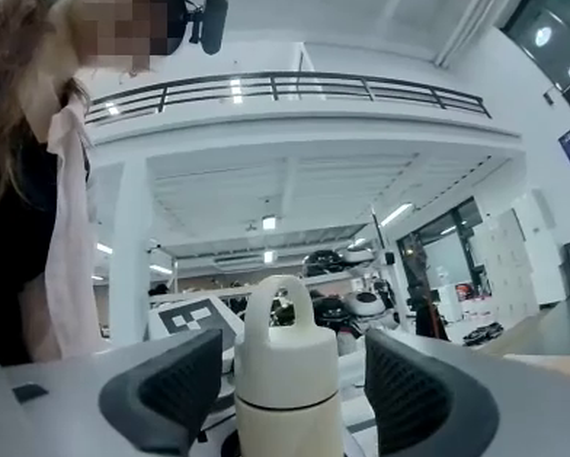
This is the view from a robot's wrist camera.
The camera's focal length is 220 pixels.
Weighing the spot at pixel (320, 128) against the spot at pixel (346, 336) for camera distance, the nearer is the spot at pixel (346, 336).
From the lens, the spot at pixel (442, 175) is about 3.6 m away.
From the viewpoint of this photo, the spot at pixel (162, 290) is 1.6 m away.
Measured point to point, the spot at pixel (346, 336) and the spot at pixel (162, 290) are 1.4 m apart.
